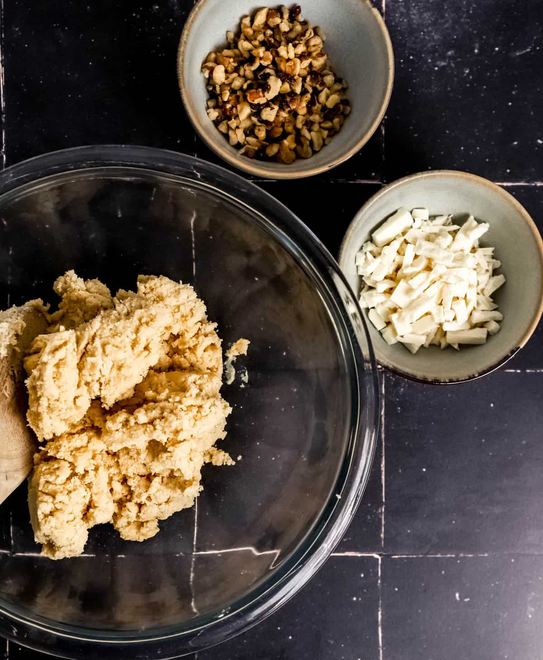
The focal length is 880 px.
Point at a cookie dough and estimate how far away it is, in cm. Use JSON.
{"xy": [121, 410], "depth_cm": 42.6}
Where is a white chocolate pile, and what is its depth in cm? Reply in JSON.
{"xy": [429, 281], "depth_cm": 48.8}
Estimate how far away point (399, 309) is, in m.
0.50
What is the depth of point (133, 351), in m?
0.42
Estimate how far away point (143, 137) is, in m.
0.52
